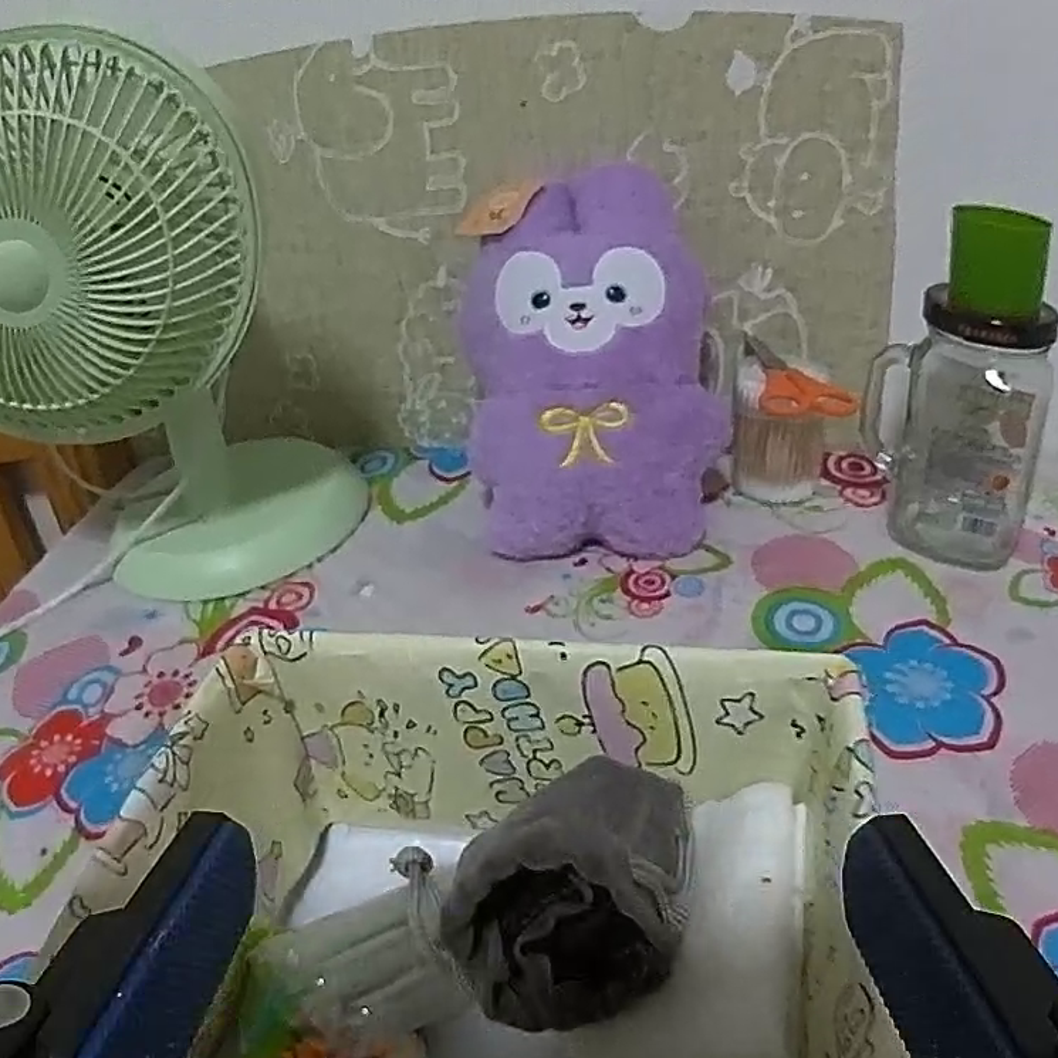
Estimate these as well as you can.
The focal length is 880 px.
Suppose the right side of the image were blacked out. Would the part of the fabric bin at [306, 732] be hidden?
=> no
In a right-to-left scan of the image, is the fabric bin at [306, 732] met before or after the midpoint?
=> after
